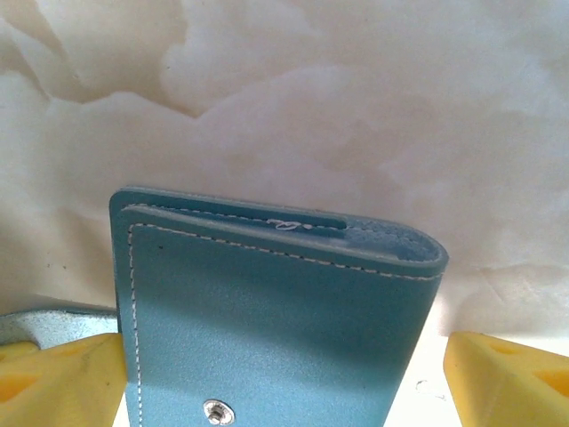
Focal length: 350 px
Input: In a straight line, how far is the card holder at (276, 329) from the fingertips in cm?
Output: 2.0 centimeters.
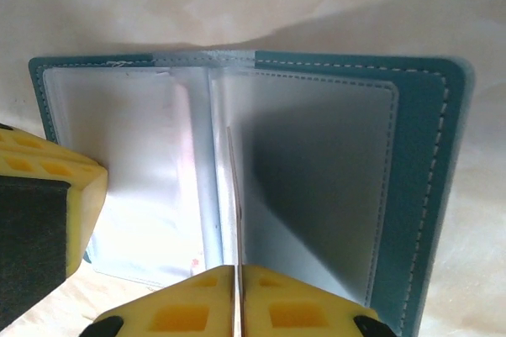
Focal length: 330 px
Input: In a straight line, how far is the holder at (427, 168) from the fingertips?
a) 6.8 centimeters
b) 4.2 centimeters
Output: a) 6.8 centimeters
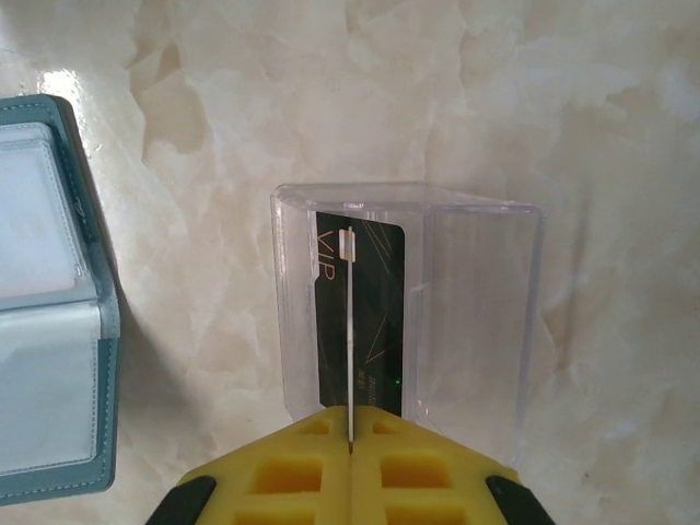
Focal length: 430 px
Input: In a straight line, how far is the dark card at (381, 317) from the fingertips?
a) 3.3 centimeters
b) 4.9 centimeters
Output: b) 4.9 centimeters
